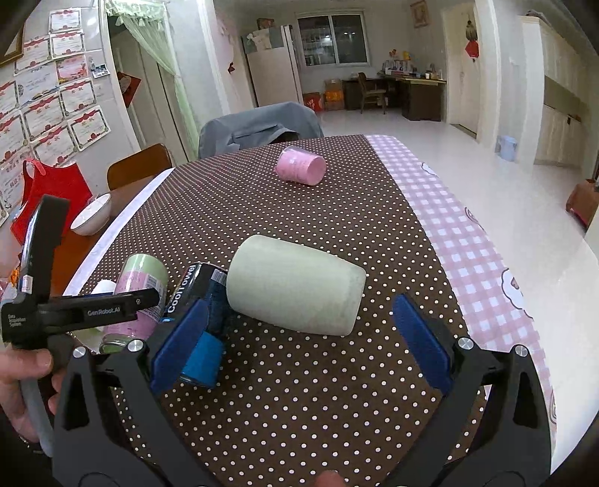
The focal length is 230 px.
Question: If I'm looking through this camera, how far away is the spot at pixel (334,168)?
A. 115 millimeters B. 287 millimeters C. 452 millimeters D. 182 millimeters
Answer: C

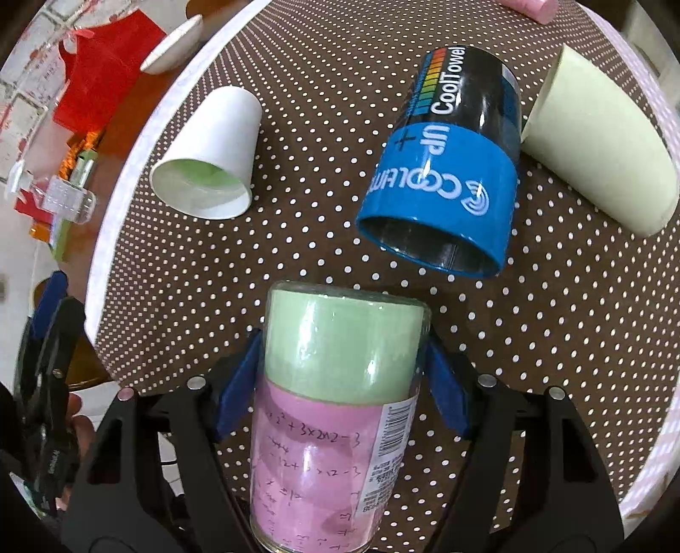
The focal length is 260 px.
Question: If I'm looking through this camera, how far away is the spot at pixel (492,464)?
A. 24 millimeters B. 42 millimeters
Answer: B

